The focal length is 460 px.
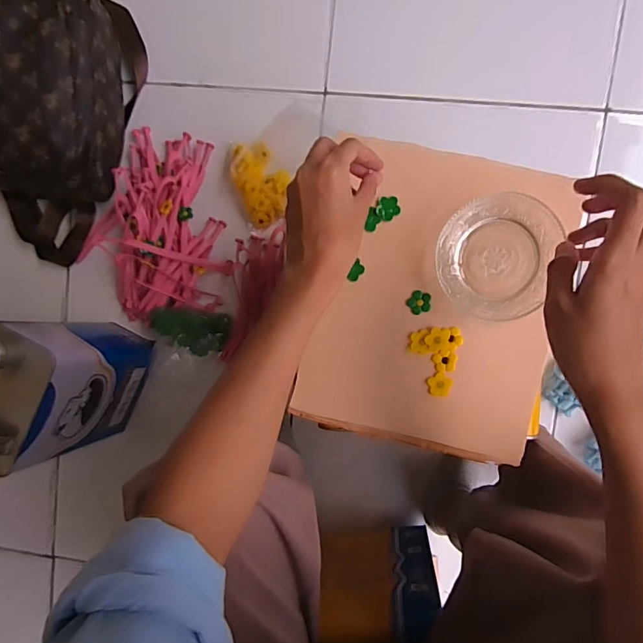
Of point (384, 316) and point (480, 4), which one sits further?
point (480, 4)

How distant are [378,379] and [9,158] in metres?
0.581

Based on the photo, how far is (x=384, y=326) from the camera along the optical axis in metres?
0.462

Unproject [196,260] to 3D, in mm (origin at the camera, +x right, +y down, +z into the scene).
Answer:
(-187, -88, 713)

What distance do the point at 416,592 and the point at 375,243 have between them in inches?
15.12

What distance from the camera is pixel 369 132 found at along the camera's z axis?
2.387 ft

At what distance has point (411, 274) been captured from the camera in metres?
0.461

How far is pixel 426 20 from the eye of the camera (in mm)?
708

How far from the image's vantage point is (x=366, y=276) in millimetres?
465

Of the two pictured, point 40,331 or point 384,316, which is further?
point 40,331

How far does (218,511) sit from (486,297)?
12.14 inches

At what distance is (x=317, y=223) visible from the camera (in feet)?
1.169

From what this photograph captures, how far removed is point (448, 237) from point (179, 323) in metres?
0.439

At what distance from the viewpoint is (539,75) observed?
0.684 m

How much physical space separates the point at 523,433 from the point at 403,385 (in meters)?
0.124

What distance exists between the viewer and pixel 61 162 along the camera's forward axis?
0.654 meters

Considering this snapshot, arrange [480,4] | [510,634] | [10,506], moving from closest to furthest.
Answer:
[510,634] → [480,4] → [10,506]

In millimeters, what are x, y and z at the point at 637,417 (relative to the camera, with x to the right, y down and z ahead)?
(183, 56, 258)

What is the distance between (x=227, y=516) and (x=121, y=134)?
2.063ft

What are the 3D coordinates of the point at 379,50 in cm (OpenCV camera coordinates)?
(8.5, -38.6, 71.5)

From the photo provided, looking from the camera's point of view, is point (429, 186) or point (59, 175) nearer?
point (429, 186)

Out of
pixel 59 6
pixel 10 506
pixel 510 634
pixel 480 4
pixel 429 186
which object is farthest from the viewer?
pixel 10 506

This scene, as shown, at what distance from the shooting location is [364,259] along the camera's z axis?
46.5cm
